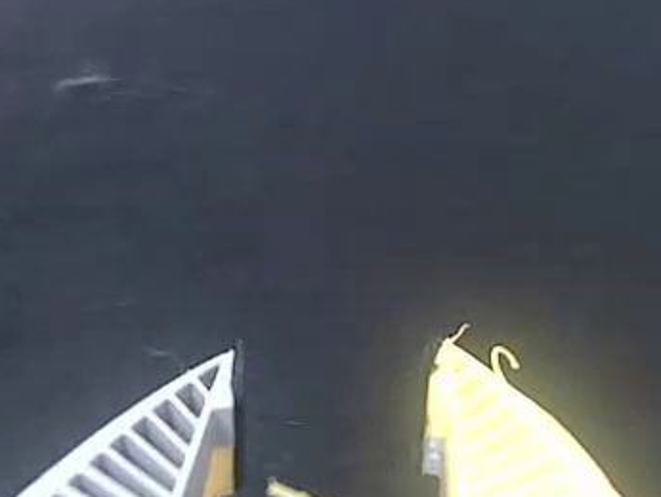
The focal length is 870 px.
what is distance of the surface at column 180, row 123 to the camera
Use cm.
Its depth is about 30.3 centimetres.
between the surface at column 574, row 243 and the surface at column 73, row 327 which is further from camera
The surface at column 574, row 243 is further.
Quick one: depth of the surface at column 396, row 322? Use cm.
The depth is 26.1 centimetres.
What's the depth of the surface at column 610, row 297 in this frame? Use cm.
27.8 centimetres or so.
